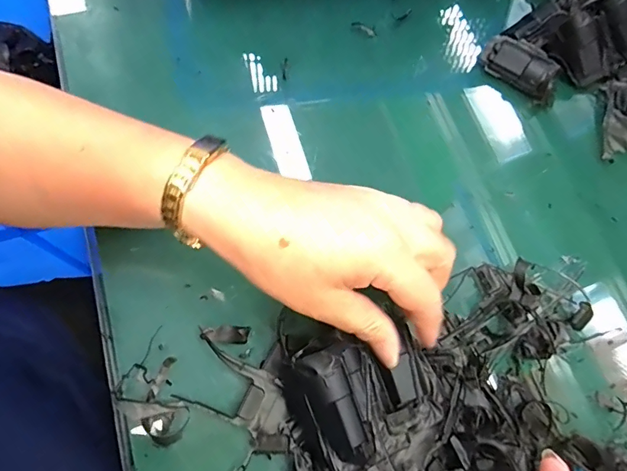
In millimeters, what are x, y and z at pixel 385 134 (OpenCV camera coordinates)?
(99, -140, 602)

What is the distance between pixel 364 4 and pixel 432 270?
1.010ft

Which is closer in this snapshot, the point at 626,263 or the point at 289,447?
the point at 289,447

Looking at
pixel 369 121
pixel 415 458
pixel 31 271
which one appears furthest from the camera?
pixel 369 121

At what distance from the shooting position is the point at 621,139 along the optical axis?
1.157 feet

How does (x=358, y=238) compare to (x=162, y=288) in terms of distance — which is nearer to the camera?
(x=358, y=238)

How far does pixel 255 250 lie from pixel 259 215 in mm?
16

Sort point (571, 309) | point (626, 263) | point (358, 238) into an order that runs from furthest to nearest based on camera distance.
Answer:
1. point (626, 263)
2. point (571, 309)
3. point (358, 238)

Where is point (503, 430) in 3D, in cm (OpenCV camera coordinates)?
(11.8, 12.2, 27.2)

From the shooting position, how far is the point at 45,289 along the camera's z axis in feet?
1.543

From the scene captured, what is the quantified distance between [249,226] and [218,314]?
0.135 m

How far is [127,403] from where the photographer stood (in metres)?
0.257

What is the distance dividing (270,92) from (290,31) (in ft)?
0.232

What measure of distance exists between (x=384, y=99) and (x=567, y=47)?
224mm

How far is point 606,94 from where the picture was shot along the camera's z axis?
36.8 cm

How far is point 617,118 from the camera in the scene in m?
0.355

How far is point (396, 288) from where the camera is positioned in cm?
21.1

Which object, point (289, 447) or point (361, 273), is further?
point (289, 447)

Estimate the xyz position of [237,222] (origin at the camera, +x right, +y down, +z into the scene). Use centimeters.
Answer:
(-3.5, -0.6, 20.1)

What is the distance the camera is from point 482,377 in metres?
0.274

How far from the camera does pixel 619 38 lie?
35.2 cm

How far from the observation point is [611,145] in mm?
350

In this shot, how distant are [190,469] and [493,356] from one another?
0.199m
